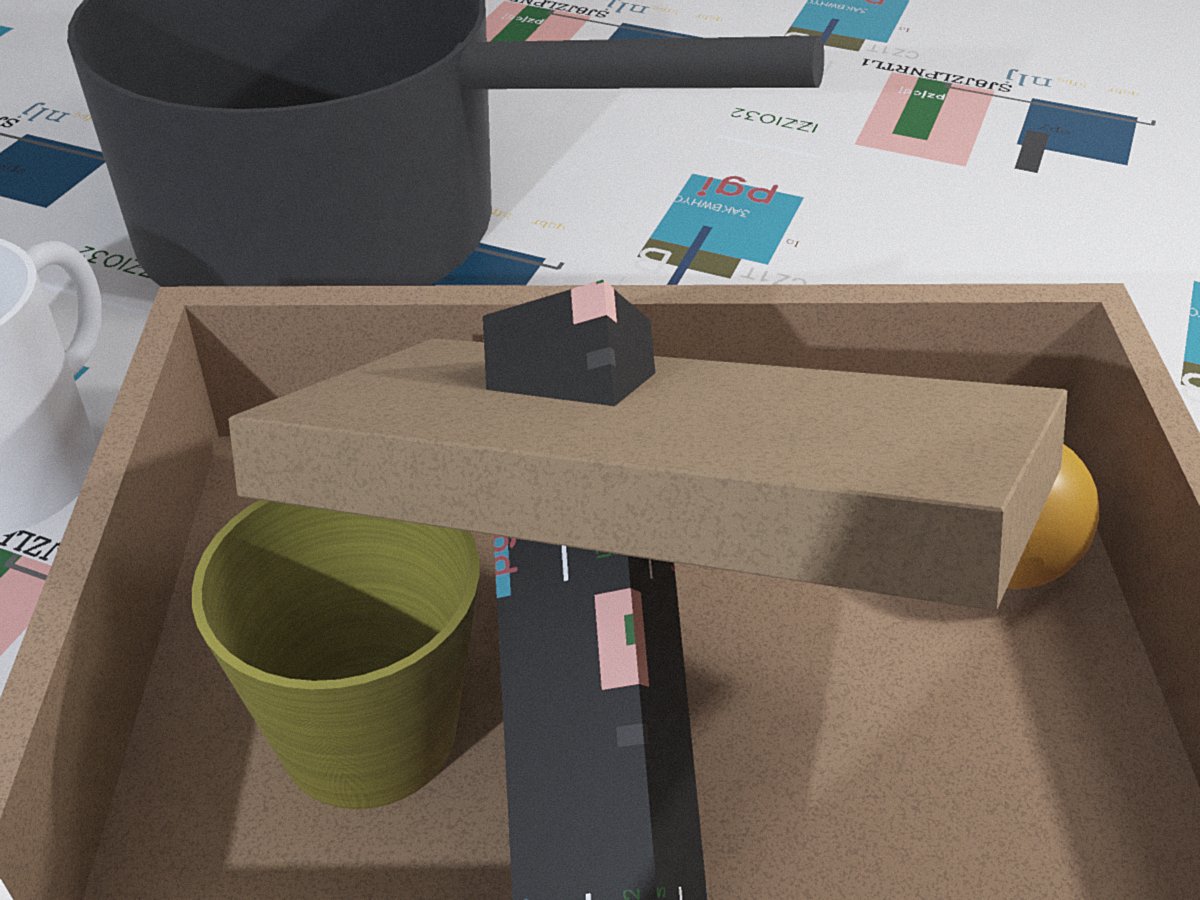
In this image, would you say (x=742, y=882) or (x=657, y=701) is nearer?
(x=657, y=701)

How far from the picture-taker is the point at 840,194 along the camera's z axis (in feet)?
2.420

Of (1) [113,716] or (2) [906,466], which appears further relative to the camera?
(1) [113,716]

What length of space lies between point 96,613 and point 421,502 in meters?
0.127

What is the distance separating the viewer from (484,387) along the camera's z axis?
0.444 metres

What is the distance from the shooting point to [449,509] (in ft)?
1.282

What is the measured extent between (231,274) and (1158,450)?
0.419 meters

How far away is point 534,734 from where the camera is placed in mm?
398

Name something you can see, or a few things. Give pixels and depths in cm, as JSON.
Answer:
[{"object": "mug", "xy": [42, 386], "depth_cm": 52.4}, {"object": "pot", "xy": [348, 157], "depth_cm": 59.8}]

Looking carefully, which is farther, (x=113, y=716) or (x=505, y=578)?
(x=113, y=716)

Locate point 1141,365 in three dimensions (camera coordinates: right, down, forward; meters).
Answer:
(0.209, -0.033, 0.511)

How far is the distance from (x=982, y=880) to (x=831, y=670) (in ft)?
0.306

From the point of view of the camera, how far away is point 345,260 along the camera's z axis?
634 millimetres

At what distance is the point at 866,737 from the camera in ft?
1.546

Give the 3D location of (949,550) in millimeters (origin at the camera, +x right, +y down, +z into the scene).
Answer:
(87, 25, 327)

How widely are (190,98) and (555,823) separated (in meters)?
0.516

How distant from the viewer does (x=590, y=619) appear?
0.400 metres

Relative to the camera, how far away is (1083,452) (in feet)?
1.841
